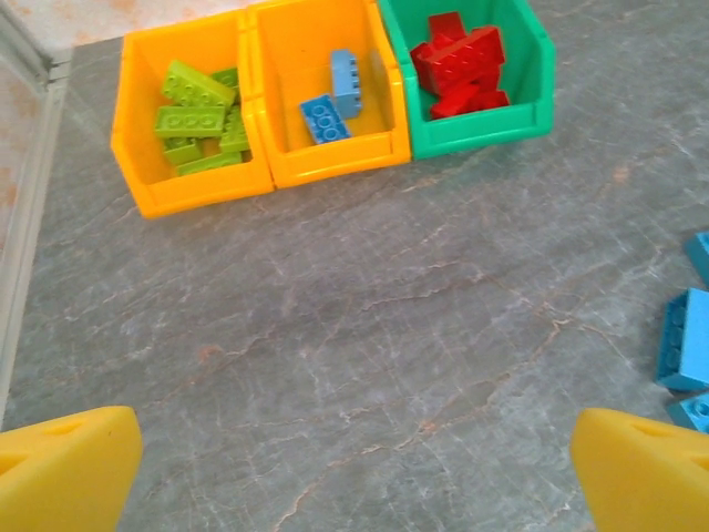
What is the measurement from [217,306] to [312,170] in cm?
14.1

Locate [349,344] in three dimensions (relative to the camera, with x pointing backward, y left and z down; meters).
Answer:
(-0.340, 0.000, 0.060)

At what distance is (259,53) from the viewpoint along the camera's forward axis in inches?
14.86

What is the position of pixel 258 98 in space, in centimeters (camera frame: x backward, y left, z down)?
(-35.4, 7.4, -13.8)

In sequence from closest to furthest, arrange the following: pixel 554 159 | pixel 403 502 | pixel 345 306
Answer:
pixel 403 502 < pixel 345 306 < pixel 554 159

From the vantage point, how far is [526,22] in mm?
358

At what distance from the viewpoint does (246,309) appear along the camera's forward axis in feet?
1.193

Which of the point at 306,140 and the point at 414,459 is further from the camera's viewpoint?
the point at 306,140

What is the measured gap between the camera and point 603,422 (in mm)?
84

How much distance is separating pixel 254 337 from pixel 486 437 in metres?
0.190

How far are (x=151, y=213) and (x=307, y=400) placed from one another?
212 mm

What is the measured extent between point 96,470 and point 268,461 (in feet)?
0.828

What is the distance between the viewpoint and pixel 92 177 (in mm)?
450

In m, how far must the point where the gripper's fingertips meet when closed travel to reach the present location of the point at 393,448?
0.232

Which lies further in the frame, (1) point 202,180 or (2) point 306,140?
(2) point 306,140

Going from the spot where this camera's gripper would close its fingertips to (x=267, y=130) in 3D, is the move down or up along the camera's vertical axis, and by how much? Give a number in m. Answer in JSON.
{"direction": "up", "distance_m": 0.146}

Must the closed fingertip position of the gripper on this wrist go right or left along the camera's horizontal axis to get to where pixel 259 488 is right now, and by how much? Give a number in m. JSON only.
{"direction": "left", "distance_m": 0.064}

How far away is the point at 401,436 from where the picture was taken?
1.007ft

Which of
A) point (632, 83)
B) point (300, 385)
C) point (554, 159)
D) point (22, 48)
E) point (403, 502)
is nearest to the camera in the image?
point (403, 502)

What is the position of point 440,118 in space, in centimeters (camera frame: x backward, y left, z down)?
(-38.4, -8.1, -13.1)

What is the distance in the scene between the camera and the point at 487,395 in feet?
1.021

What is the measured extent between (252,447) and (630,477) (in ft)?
0.934

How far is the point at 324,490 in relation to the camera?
29.8 cm

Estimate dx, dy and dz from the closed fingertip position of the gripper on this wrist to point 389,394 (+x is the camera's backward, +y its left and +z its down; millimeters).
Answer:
(-227, -28, 59)

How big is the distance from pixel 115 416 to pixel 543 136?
41.6 cm

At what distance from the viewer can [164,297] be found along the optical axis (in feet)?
1.240

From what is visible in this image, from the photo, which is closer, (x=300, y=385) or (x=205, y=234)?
(x=300, y=385)
